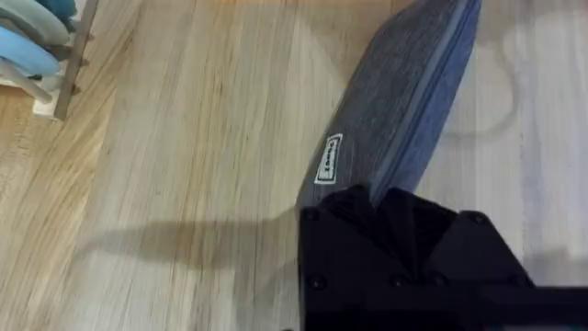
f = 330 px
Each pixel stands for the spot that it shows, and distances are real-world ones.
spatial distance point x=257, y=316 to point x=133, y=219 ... 12.0 cm
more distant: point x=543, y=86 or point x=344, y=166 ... point x=543, y=86
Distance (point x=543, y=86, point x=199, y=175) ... 34.5 cm
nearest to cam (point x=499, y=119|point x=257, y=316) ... point x=257, y=316
